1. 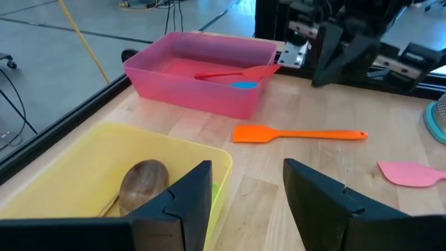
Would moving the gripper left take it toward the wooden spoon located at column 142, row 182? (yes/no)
yes
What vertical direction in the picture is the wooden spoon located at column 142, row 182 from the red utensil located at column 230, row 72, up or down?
down
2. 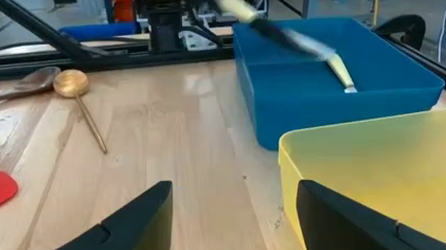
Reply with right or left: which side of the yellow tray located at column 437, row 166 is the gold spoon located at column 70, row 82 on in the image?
left
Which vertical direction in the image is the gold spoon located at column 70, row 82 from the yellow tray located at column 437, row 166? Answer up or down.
up
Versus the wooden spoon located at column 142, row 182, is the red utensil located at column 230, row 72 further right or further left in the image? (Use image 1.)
right
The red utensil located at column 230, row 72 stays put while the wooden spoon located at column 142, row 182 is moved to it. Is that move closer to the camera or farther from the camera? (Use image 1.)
farther
